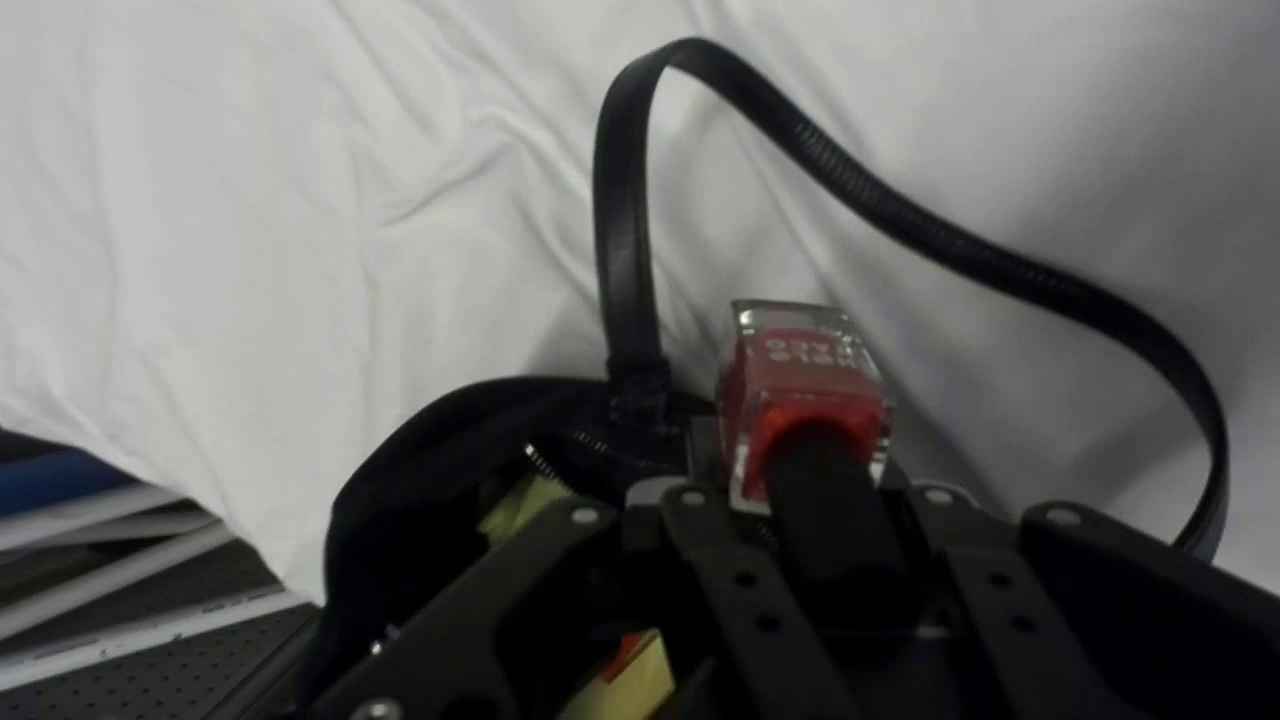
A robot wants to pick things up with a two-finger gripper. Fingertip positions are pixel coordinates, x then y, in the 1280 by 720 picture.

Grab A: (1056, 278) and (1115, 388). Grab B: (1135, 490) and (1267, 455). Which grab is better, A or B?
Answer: B

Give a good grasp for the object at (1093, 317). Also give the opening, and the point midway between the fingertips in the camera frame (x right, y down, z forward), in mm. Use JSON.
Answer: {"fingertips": [[1128, 476], [1256, 417]], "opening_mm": 36, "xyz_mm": [160, 24, 215]}

